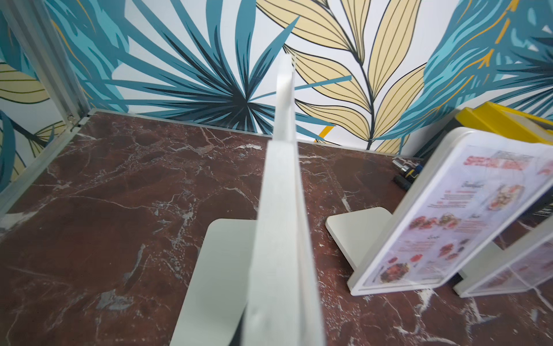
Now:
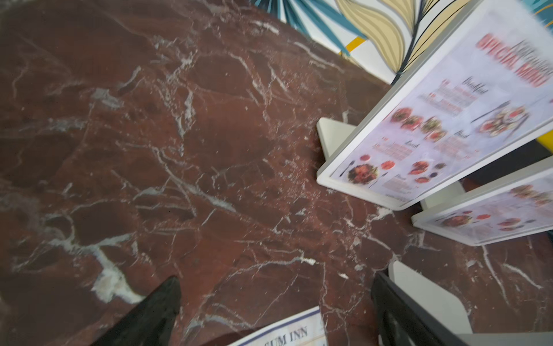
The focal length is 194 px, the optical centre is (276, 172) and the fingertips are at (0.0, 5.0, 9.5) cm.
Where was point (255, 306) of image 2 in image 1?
out of view
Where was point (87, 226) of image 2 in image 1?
out of view
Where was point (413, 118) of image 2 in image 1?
[428, 220]
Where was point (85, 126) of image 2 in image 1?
out of view
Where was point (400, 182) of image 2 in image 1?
[432, 265]
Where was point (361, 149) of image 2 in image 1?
[388, 255]
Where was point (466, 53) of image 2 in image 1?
[458, 170]
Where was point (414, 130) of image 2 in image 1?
[432, 227]
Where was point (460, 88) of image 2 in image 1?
[461, 190]
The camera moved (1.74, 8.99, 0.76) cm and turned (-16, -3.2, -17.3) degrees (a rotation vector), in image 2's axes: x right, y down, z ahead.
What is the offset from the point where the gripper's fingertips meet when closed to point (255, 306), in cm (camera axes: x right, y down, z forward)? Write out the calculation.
Same point in image 1: out of view, so can't triangulate
Depth by eye: about 20.4 cm
Right of the camera: about -2.2 cm
Down from the camera: about 13.2 cm
From the fingertips = (right, down, depth) - fingertips = (-2.2, 13.2, 20.4) - (0.0, 5.0, 9.5) = (-2.2, 8.2, 10.9) cm
Is that point where the fingertips would close? no
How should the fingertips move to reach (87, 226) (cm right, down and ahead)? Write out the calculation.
Same point in image 1: out of view, so can't triangulate
Depth by eye: about 17.6 cm
Right of the camera: about -17.2 cm
Down from the camera: about 4.6 cm
From the fingertips = (right, down, depth) - fingertips = (-17.2, 4.6, 17.6) - (0.0, 5.0, 9.5) = (-17.2, -0.4, 8.1) cm
Is that point where the fingertips would close? no
